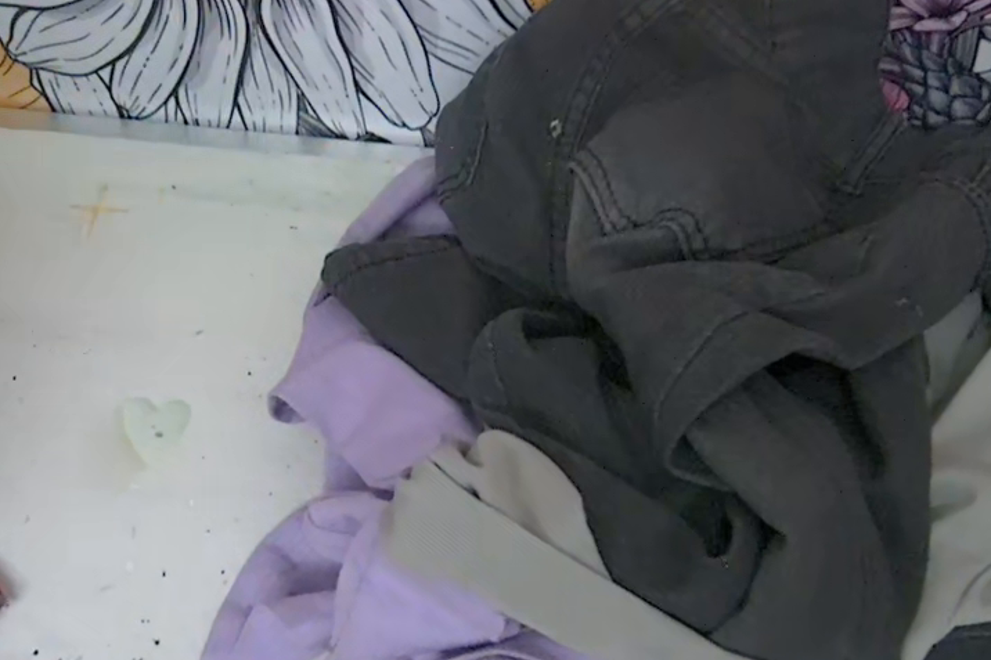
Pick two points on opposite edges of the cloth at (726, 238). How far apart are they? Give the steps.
Physical span ≈ 24.1 cm
Edges: (520, 31), (929, 442)
Apparent span = √((929 − 520)² + (442 − 31)²) = 580 px
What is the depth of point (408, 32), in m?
0.49
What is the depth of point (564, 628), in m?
0.28
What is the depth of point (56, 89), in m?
0.56
